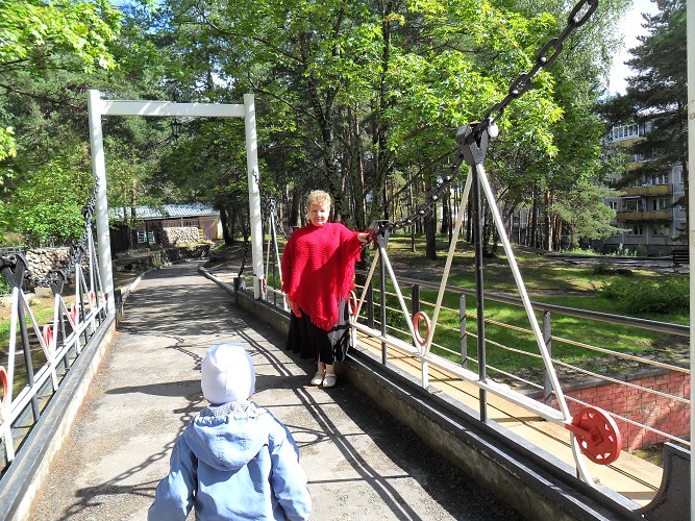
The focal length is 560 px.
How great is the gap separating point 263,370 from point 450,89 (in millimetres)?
5402

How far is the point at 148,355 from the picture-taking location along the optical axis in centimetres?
711

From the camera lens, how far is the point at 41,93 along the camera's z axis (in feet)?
70.0

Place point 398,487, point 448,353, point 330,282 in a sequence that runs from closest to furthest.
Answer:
1. point 398,487
2. point 330,282
3. point 448,353

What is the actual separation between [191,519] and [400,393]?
5.36 feet

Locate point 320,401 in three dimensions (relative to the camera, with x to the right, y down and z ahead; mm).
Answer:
(-228, 1189, 4734)

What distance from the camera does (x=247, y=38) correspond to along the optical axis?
1114 cm

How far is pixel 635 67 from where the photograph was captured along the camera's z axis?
2173 centimetres

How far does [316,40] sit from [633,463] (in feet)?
31.6

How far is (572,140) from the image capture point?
13742 mm

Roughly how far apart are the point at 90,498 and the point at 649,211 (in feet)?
179

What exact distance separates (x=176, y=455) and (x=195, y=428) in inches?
5.6

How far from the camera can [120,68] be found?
10.6 metres

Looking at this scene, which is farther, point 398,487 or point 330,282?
point 330,282

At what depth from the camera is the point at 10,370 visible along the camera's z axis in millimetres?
3469

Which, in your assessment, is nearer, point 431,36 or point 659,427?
point 659,427

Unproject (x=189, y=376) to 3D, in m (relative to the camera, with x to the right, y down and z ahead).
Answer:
(-1.66, 1.22, 5.90)

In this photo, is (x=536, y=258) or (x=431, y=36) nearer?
(x=431, y=36)

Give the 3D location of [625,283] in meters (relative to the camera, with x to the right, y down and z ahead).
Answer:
(7.53, 0.63, 15.20)

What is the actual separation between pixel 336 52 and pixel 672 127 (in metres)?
17.3

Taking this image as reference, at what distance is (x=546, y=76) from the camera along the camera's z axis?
31.8ft

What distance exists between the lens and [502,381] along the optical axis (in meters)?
8.46

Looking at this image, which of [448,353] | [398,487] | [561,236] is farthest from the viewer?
[561,236]
